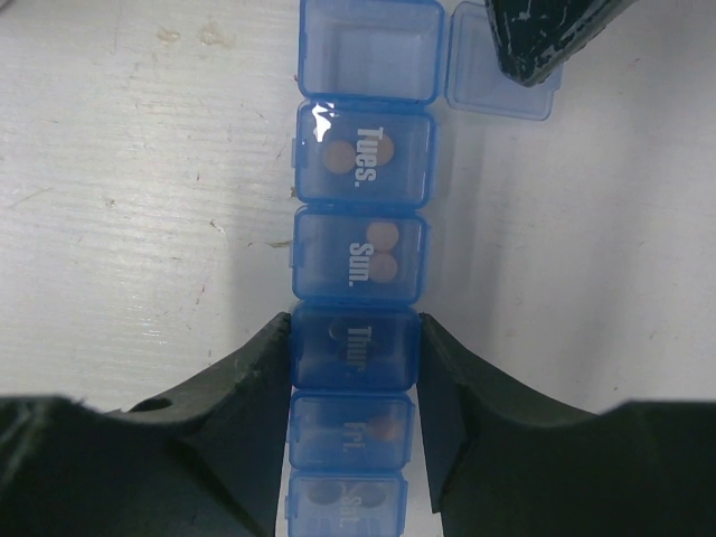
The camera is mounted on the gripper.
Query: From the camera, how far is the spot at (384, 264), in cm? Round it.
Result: 13cm
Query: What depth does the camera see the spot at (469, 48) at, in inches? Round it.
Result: 5in
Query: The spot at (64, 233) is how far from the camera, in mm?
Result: 142mm
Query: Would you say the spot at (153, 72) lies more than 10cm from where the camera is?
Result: Yes
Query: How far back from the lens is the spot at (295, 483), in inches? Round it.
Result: 6in
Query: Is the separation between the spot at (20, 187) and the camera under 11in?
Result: Yes
